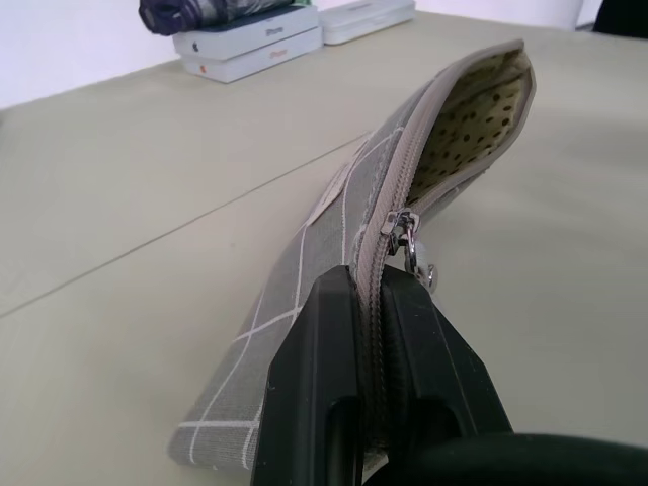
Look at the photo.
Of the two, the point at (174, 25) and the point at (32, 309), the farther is the point at (174, 25).
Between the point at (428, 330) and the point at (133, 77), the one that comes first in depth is the point at (428, 330).
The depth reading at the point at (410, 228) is 8.9 cm.
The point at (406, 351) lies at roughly 6.4 cm from the camera.
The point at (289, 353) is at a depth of 6.7 cm.
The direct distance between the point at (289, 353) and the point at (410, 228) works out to 4.0 cm.
